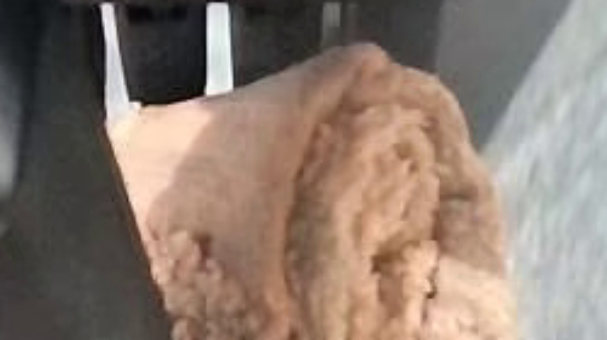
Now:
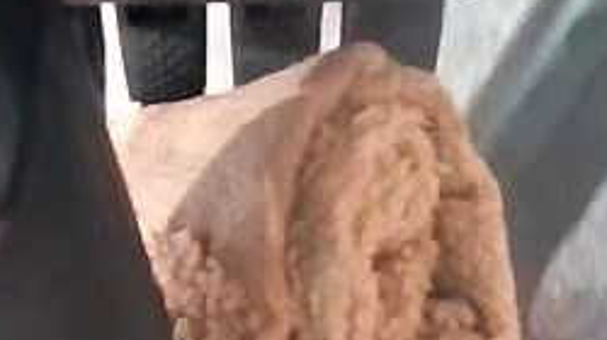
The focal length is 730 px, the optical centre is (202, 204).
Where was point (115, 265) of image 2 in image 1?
on the gripper
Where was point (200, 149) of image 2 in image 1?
moved
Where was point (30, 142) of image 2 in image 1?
on the gripper
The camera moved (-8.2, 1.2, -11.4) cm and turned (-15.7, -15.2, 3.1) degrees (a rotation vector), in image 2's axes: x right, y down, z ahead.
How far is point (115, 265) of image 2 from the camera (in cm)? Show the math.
Match in image 1: it moves with the camera, so can't triangulate
Depth ≈ 7.1 cm
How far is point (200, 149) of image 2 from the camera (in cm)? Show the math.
Match in image 1: it moved, so can't triangulate
Depth ≈ 9.9 cm
